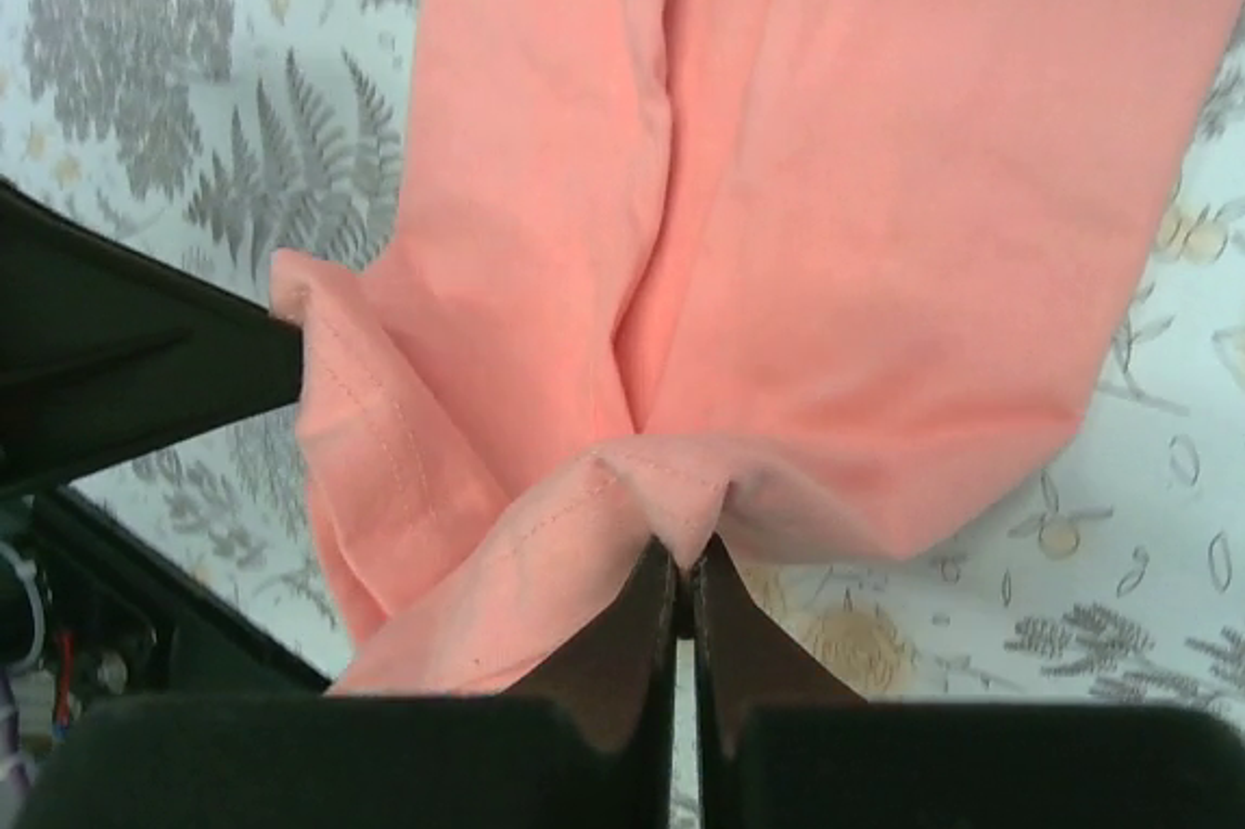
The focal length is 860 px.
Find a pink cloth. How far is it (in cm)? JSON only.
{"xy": [784, 200], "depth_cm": 22.5}
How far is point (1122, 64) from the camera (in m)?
0.191
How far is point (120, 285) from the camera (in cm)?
19.0
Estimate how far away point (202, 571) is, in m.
0.369
